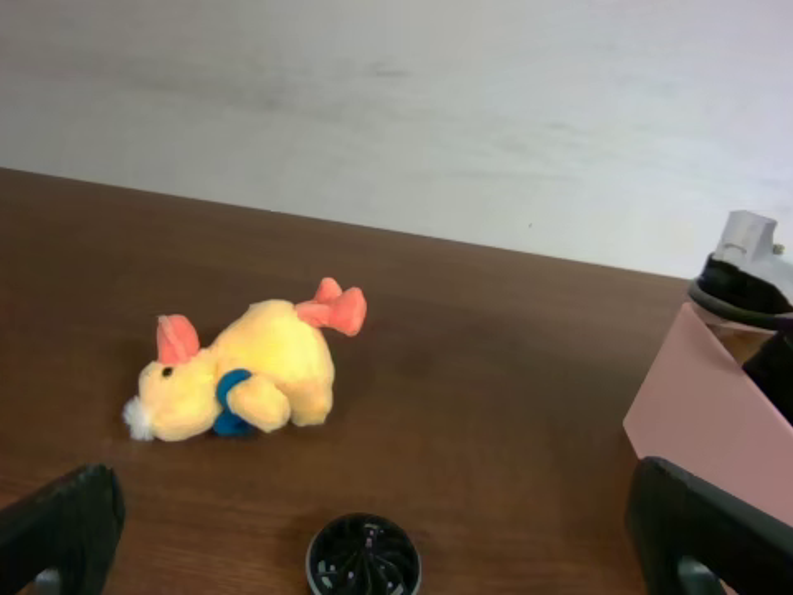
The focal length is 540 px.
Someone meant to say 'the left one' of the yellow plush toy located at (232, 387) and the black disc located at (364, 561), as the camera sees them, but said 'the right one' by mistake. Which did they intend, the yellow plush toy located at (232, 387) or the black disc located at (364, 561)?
the yellow plush toy
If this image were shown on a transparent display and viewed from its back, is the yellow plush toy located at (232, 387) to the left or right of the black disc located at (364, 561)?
right
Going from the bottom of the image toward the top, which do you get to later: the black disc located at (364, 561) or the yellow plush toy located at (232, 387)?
the yellow plush toy
